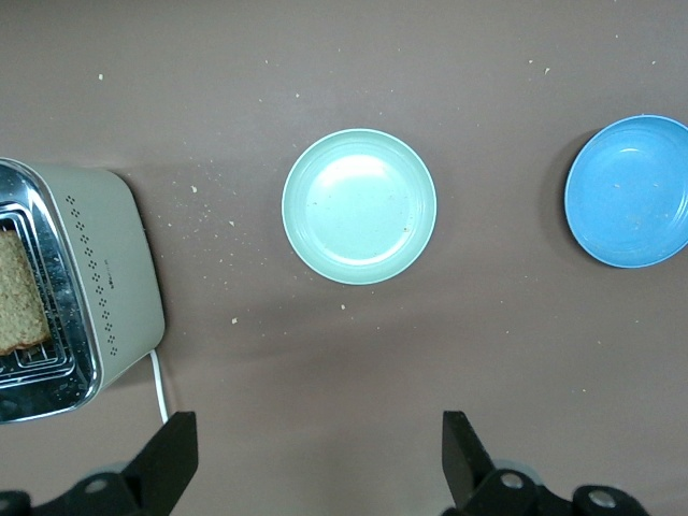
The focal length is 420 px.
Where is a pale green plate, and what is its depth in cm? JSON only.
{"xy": [359, 206], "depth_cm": 55.1}
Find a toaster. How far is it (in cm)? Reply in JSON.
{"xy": [113, 269], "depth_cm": 44.8}
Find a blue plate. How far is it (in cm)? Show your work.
Position in the image: (629, 191)
Opposite edges: (625, 118), (625, 268)
Size in pixels = 268 − 118 = 150 px
True size ≈ 19.4 cm
Depth = focal length × true size / size in pixels = 420 × 19.4 / 150 = 54.3 cm
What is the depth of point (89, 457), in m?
0.602
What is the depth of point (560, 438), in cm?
61.7
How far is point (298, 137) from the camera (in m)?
0.540
